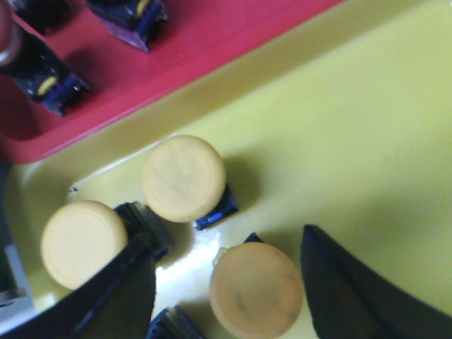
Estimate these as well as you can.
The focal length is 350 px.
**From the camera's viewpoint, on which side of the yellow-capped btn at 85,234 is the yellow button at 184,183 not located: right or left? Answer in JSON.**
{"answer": "left"}

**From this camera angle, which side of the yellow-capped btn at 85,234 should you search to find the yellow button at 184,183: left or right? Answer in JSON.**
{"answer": "right"}

